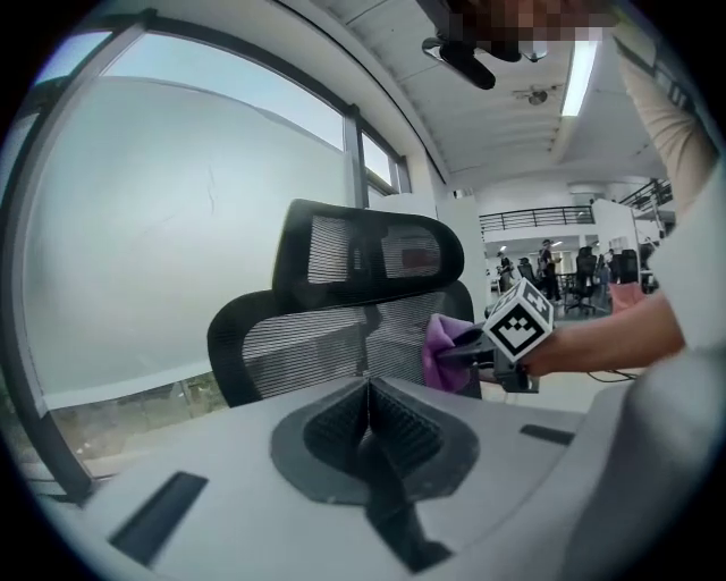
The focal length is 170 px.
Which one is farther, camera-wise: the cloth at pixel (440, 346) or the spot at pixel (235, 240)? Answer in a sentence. The spot at pixel (235, 240) sits farther back.
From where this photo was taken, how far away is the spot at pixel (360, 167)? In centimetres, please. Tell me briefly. Looks like 107.6 centimeters.
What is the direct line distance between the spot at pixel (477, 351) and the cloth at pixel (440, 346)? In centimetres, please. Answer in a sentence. It comes to 7.4 centimeters.
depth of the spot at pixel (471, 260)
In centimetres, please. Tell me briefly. Somewhere near 149.2 centimeters.
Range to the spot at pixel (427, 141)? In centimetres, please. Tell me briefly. Close to 158.2 centimeters.
